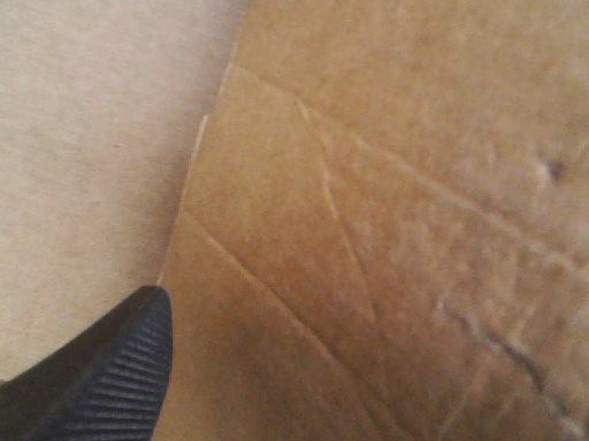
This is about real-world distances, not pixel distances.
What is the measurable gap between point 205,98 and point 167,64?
15 millimetres

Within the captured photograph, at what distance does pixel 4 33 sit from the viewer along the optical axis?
0.173 m

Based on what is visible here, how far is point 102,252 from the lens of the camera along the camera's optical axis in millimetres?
185

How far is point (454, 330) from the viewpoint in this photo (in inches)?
3.57

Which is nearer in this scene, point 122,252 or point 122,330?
point 122,330

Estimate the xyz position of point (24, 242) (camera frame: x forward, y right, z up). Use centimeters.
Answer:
(18.5, -8.5, -0.7)

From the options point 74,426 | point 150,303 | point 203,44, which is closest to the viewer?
point 74,426

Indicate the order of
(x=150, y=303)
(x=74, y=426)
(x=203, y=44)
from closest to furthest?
(x=74, y=426), (x=150, y=303), (x=203, y=44)

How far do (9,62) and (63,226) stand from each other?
5.3 cm

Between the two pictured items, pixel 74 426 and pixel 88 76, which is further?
pixel 88 76

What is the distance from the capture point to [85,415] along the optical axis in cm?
8.3

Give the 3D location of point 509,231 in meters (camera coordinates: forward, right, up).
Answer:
(0.086, 0.033, -0.002)

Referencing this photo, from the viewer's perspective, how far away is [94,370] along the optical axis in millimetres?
88

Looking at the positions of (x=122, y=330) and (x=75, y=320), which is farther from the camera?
(x=75, y=320)

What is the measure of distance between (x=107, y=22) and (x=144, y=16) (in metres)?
0.011

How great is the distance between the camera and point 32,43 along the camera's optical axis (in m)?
0.173

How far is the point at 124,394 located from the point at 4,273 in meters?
0.110

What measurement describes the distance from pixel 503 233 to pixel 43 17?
151 mm

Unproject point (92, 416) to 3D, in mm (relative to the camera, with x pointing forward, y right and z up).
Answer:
(86, -29, -28)

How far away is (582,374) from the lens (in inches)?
3.04

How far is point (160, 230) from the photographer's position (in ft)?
0.600

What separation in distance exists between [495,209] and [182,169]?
0.113 m

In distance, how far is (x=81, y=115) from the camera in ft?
0.579
